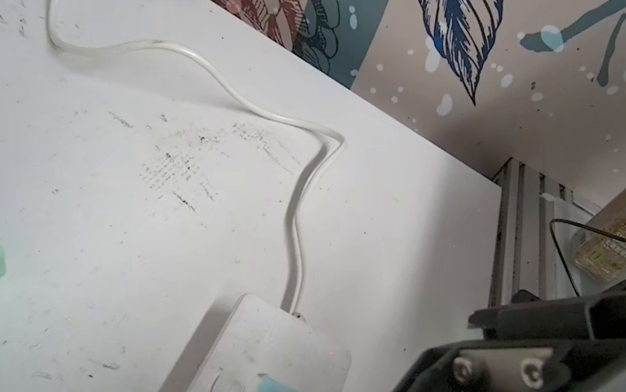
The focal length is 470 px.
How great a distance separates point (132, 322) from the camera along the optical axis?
0.934 feet

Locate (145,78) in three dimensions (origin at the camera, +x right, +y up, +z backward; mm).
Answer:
(-143, 93, -430)

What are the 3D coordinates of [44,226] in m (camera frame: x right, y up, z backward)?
(-0.168, -0.019, -0.306)

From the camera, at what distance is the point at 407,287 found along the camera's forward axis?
385mm

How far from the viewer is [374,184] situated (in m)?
0.454

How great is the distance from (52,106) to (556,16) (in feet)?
1.530

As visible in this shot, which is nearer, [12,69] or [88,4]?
[12,69]

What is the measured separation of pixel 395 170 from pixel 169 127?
0.220 metres

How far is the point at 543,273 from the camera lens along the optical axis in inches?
18.06

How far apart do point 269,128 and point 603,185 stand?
16.50 inches

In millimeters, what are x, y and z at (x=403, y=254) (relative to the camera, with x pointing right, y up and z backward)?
(81, -49, -409)

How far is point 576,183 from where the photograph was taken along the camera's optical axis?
1.901 feet

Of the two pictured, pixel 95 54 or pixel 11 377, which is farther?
pixel 95 54

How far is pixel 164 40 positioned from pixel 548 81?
15.90 inches

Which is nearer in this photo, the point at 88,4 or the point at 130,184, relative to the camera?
the point at 130,184

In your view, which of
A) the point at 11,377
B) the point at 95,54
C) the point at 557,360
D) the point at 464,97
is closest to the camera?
the point at 557,360

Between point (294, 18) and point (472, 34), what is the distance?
212 mm

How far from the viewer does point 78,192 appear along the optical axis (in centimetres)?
33.0

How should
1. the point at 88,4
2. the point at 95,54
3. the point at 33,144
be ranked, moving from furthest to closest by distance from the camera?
the point at 88,4 > the point at 95,54 > the point at 33,144

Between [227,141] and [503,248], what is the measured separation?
0.286 meters

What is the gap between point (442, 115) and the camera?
593 millimetres

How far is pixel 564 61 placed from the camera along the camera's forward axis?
0.503m

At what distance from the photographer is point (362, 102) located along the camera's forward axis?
0.538 meters
